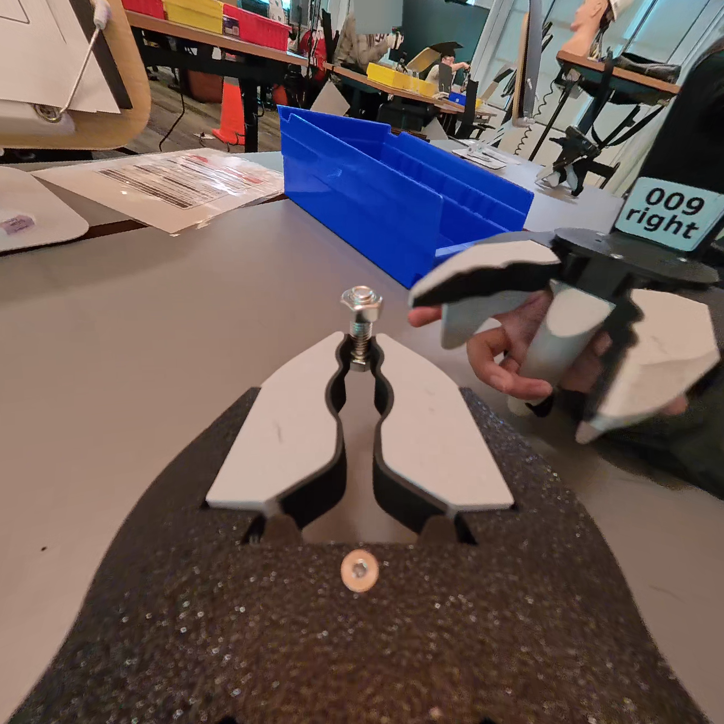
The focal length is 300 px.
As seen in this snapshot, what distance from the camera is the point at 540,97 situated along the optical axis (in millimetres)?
4619

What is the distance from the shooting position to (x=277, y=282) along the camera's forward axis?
29.9 centimetres

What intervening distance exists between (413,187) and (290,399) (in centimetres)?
27.2

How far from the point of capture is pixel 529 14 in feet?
2.558

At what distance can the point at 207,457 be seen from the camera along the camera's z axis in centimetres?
7.2

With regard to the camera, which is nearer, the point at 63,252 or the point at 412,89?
the point at 63,252

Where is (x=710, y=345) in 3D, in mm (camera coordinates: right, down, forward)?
(116, -5, 101)

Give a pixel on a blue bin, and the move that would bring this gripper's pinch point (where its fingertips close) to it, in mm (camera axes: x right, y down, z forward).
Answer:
[391,195], offset (31, -158, 165)

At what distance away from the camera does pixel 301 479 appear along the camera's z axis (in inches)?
2.63

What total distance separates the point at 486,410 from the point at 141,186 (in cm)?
47.0

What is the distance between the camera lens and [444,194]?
0.471m

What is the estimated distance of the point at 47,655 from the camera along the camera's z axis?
0.108m

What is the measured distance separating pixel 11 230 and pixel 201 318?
17.5 centimetres

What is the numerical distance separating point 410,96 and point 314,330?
10.979ft

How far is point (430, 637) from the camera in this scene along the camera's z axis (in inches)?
1.66

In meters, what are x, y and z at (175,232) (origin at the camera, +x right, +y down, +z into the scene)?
(-0.195, -0.135, 0.316)

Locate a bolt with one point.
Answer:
(361,313)

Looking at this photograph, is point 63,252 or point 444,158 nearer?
point 63,252

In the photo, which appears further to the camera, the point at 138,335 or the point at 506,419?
the point at 506,419
